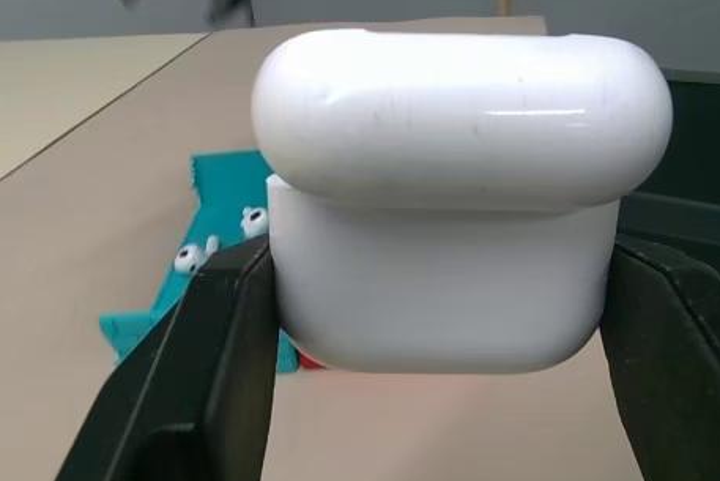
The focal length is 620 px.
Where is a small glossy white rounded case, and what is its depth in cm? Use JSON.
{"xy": [456, 169], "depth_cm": 7.0}
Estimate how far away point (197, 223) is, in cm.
33.5
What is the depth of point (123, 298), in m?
0.287
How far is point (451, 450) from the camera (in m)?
0.200
